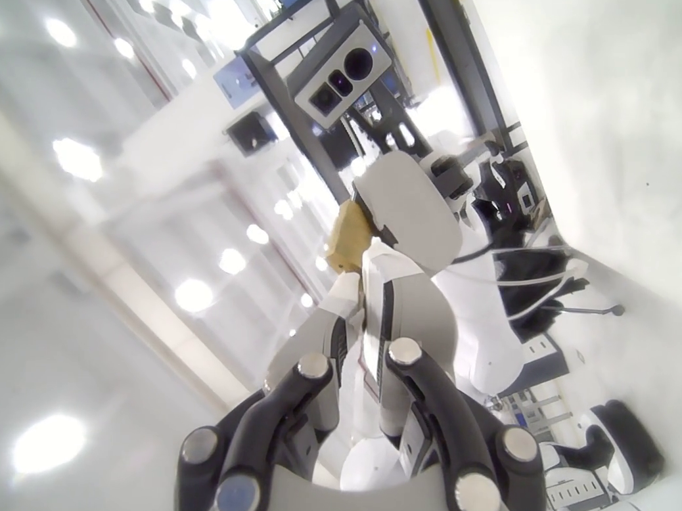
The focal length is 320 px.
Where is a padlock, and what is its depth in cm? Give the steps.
Pixel: (347, 238)
Endpoints: (337, 273), (361, 207)
Size in the image = √((361 - 337)² + (273 - 207)²) = 70 px
Physical size ≈ 3.2 cm
Distance = focal length × physical size / size in the image = 320 × 3.2 / 70 = 14.6 cm
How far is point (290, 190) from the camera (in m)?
5.429
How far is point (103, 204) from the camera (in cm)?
342.5
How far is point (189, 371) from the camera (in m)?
3.618
